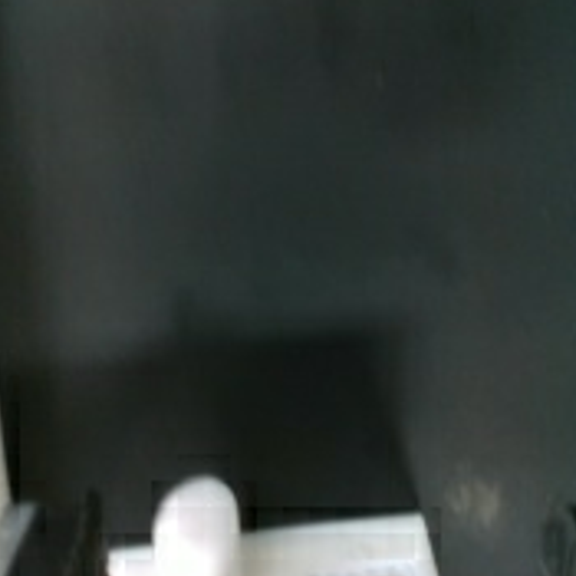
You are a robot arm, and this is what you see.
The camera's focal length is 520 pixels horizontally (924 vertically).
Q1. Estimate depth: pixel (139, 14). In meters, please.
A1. 0.120 meters

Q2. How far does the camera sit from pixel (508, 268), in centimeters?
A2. 12.9 centimeters

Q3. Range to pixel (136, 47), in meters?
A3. 0.121 meters

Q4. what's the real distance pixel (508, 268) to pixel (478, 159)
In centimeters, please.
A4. 1.8 centimeters

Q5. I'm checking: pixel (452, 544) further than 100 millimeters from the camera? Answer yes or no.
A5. yes

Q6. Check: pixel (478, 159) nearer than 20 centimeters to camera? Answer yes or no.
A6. yes

